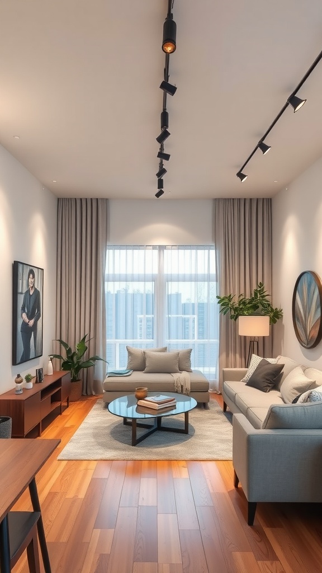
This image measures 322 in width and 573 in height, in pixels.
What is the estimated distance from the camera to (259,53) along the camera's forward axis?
2.55m

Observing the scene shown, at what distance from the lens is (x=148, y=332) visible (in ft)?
20.6

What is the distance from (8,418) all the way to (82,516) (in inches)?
41.4

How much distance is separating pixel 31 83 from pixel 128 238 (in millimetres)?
3473

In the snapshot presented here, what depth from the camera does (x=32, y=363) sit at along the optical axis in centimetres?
498

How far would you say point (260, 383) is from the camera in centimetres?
441

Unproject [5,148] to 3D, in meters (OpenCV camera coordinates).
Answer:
(-1.66, -1.47, 4.14)

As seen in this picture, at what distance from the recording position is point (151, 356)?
18.4 ft

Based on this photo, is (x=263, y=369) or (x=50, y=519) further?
(x=263, y=369)

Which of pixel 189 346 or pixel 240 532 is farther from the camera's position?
pixel 189 346

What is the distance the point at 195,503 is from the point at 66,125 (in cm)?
334

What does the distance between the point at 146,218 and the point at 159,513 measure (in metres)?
4.51

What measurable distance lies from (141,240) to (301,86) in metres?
3.76

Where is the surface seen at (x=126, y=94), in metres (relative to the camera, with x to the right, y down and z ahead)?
(-0.27, -1.51, 3.06)

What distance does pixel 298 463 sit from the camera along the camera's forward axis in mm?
2475

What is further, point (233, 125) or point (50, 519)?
point (233, 125)

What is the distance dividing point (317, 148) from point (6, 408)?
13.5ft

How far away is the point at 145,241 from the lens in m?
6.29

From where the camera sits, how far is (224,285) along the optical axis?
6.17 meters

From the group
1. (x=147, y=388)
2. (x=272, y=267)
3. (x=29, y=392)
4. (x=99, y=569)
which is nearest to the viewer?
(x=99, y=569)

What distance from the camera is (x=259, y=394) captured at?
4195 millimetres

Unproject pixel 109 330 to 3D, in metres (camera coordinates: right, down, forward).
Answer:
(-0.82, 0.70, 6.24)

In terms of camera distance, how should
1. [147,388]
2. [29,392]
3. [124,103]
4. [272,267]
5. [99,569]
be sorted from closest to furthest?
1. [99,569]
2. [124,103]
3. [29,392]
4. [147,388]
5. [272,267]
